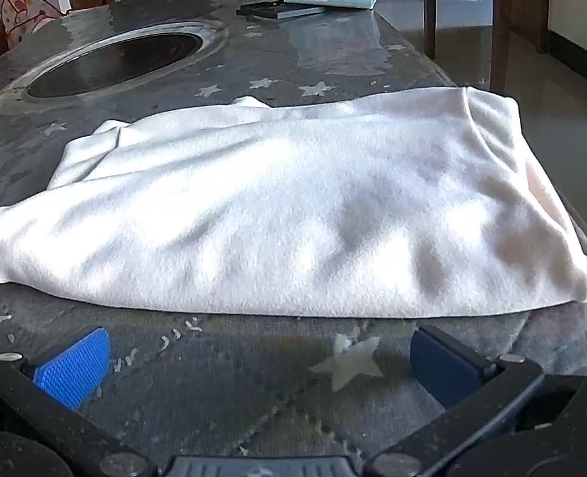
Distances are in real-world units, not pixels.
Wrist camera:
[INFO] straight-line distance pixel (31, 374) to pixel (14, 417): 2.2 centimeters.
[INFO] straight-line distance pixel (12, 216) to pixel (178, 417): 12.3 centimeters.
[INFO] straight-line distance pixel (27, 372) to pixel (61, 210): 13.1 centimeters.
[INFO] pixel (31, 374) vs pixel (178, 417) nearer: Pixel (31, 374).
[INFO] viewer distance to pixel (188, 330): 17.9 centimeters.
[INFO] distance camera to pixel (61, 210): 19.8 centimeters.
